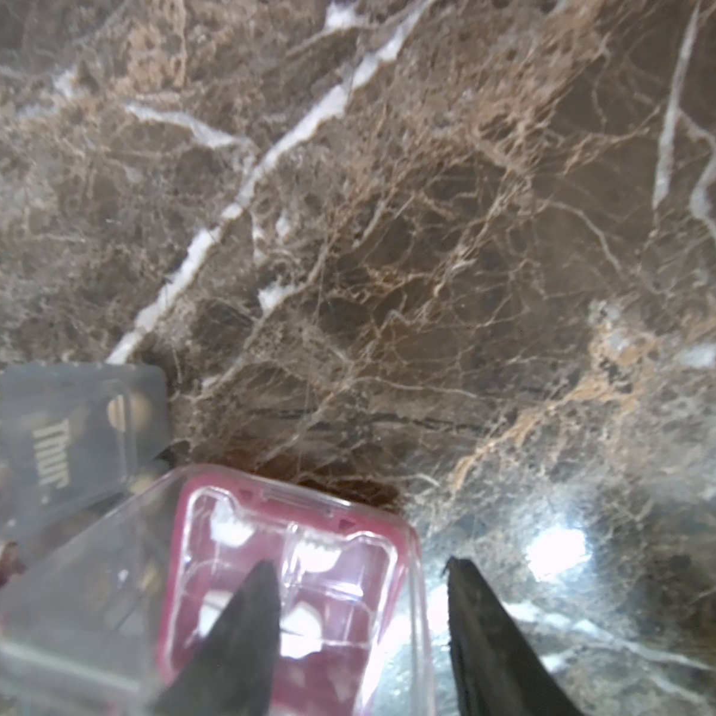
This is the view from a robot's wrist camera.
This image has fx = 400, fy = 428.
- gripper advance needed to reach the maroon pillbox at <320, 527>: 1.7 centimetres.
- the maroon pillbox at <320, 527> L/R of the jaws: Left.
